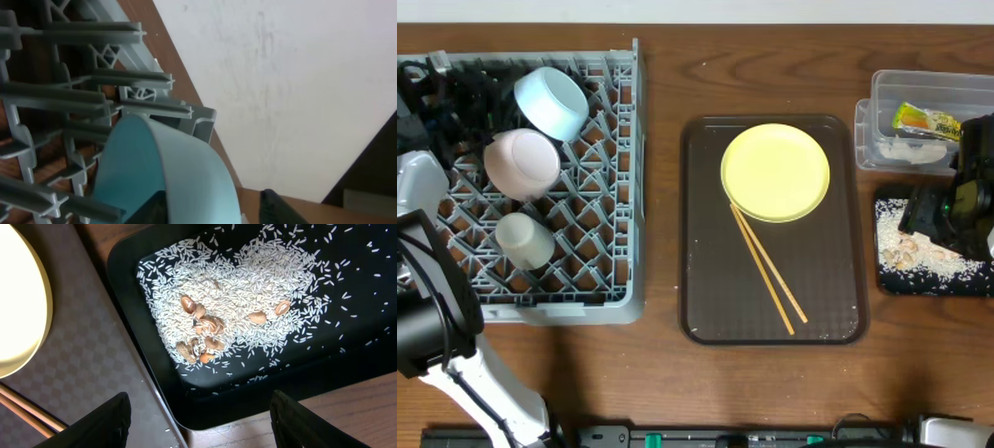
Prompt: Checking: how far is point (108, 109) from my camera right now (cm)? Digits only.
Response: 13.7

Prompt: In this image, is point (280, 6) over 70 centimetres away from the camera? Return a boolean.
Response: False

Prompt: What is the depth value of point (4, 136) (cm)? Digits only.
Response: 16.8

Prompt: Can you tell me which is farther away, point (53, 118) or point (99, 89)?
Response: point (99, 89)

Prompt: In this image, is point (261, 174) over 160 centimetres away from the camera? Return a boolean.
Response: False

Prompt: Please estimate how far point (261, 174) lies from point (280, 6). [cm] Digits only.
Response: 74.1

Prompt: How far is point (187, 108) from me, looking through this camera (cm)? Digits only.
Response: 24.4

